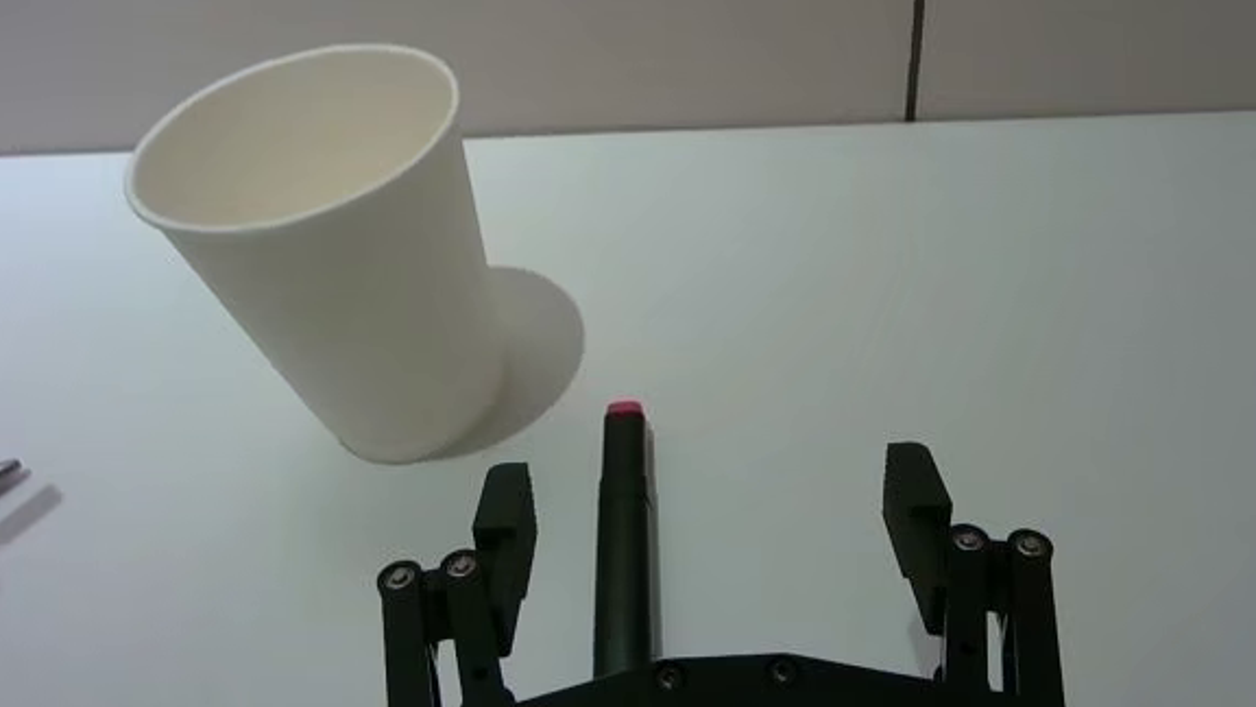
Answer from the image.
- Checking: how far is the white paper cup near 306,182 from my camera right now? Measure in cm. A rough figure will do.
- Roughly 28 centimetres from the viewpoint.
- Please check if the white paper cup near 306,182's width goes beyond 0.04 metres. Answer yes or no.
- yes
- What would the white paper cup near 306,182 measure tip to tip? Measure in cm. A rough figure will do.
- Roughly 13 centimetres.
